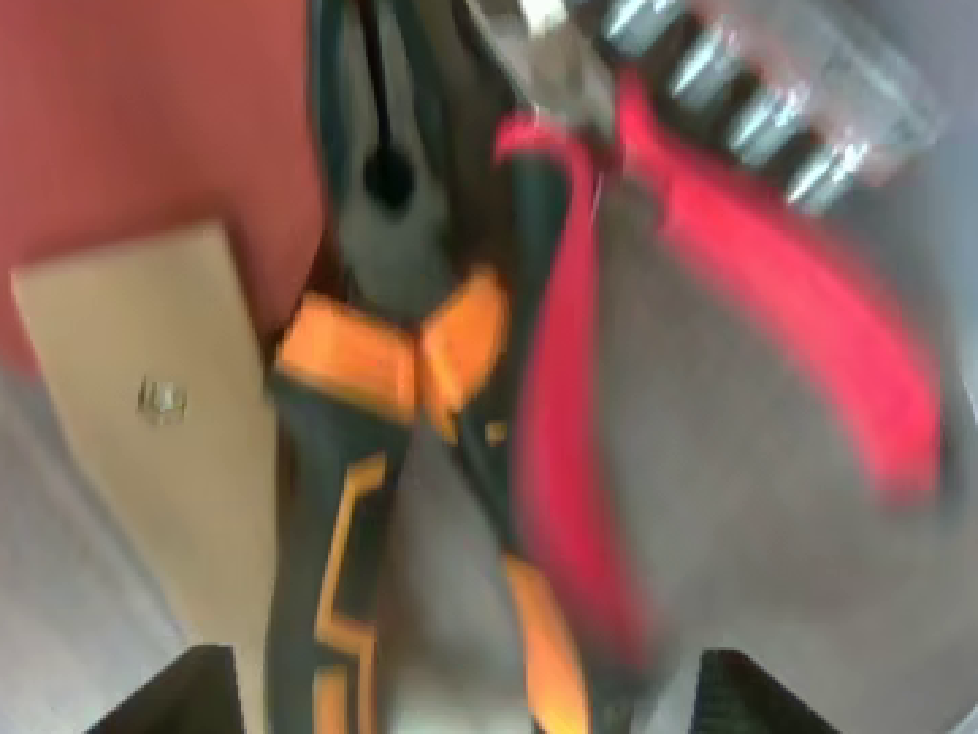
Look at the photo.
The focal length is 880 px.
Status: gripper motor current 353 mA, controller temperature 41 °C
Is the spot located at (180, 399) still farther away than 3 centimeters along the line the tool tip is pointing?
=> yes
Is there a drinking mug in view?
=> No, there isn't.
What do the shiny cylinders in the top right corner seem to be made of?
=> Shiny metal
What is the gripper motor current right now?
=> The gripper motor current is 353 mA.
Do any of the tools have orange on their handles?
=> Yes, one does.
